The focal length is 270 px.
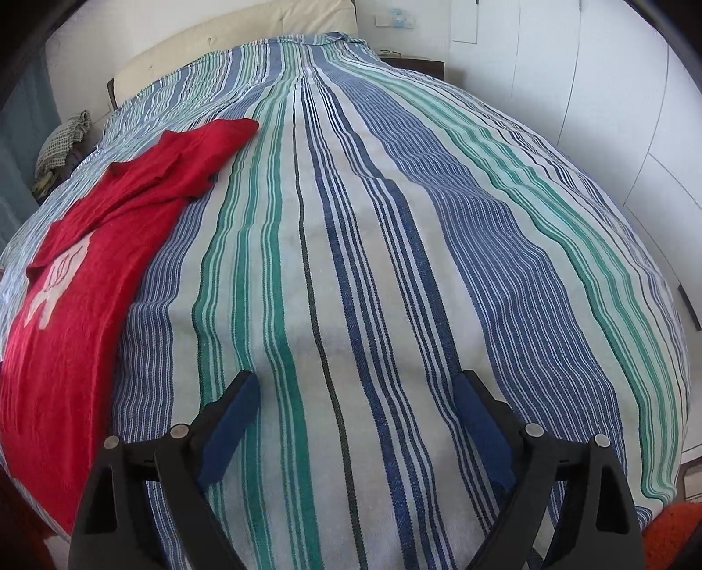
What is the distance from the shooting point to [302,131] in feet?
0.764

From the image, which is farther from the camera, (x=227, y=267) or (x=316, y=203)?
(x=316, y=203)

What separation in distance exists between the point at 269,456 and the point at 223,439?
2.0 centimetres

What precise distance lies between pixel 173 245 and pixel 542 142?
0.361 m

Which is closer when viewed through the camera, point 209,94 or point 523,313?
point 523,313

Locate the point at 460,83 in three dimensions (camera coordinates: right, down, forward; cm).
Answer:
(68.4, -139.6, 120.4)

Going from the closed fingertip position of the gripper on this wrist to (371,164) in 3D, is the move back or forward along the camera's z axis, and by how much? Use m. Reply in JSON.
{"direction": "forward", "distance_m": 0.049}

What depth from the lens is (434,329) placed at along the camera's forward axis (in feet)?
0.343

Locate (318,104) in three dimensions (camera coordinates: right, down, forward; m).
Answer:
(-0.045, -0.251, 0.277)

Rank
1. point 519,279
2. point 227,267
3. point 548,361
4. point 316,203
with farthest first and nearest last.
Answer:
point 316,203
point 227,267
point 519,279
point 548,361

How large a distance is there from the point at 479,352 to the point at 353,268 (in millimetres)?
66

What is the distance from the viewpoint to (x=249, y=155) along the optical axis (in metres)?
0.217

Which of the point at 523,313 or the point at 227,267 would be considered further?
the point at 227,267

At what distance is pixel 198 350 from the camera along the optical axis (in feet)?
0.346

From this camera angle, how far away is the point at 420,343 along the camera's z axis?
10.2 cm

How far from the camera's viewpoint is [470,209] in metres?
0.141

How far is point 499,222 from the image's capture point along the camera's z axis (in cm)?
13.4

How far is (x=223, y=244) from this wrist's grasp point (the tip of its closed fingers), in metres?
0.107

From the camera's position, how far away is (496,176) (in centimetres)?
16.1

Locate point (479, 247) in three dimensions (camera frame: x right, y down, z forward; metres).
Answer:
(0.064, -0.027, 0.125)

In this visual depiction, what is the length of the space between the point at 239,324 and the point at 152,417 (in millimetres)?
62

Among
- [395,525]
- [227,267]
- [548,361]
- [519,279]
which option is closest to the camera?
[395,525]

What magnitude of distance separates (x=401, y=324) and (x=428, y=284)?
0.023m

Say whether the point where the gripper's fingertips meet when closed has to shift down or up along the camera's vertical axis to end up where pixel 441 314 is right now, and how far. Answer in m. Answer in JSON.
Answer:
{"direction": "up", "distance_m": 0.031}

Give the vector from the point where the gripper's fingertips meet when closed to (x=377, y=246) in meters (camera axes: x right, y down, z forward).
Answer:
(0.010, -0.063, 0.001)

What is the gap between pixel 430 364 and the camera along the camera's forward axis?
9.7 centimetres

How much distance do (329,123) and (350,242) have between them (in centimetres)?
18.5
